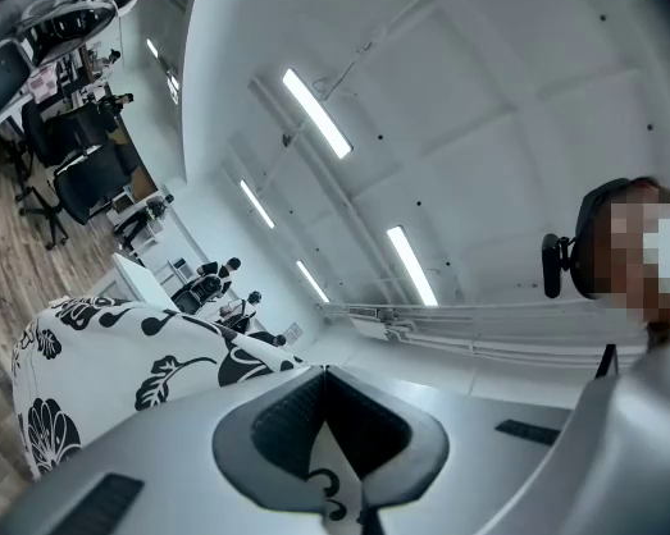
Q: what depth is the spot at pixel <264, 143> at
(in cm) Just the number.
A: 351.4
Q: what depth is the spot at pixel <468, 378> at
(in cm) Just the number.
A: 241.2
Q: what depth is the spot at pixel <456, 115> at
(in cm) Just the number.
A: 172.8
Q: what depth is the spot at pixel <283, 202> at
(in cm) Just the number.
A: 434.8
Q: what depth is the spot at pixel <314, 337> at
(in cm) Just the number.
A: 575.0
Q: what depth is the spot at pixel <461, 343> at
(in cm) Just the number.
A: 241.1
